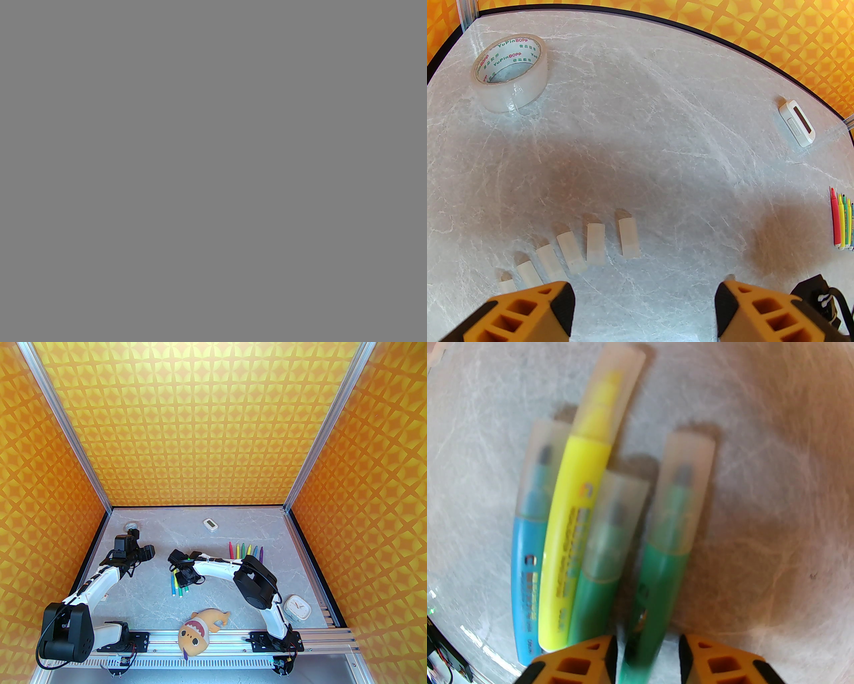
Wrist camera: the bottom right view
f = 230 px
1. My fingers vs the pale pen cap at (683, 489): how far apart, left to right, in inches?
It comes to 0.4 in to the right.
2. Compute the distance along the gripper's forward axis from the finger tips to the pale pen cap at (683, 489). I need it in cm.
Something like 1.0 cm.
